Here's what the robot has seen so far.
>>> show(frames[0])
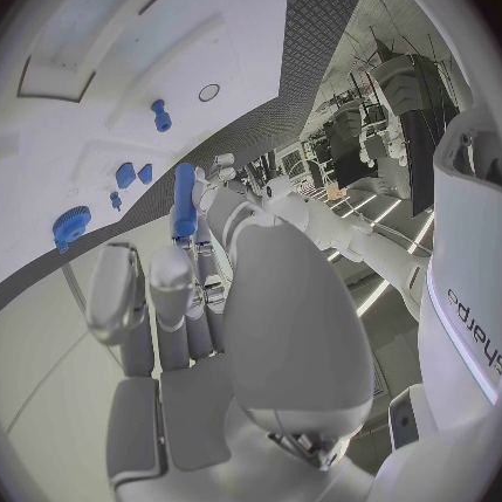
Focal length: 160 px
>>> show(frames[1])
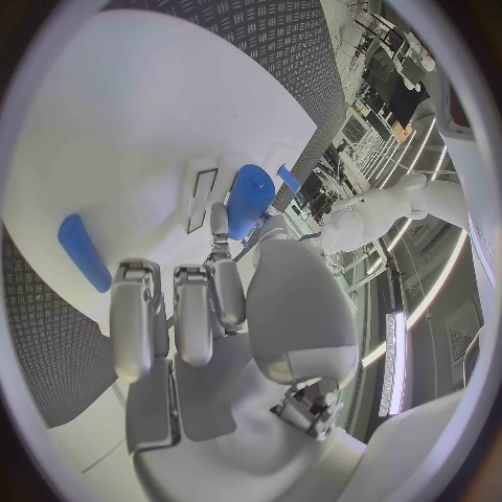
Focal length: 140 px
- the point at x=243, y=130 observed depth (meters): 0.102
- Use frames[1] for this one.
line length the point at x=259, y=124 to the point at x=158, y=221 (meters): 0.112
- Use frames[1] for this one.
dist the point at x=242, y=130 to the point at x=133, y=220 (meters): 0.100
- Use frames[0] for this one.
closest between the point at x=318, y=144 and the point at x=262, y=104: point at x=262, y=104
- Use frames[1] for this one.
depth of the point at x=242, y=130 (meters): 0.101
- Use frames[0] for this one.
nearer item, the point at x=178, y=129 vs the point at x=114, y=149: point at x=114, y=149
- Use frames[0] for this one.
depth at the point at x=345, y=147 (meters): 1.982
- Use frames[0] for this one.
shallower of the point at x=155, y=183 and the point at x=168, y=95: point at x=168, y=95
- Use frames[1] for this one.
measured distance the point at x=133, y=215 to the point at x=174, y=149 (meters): 0.044
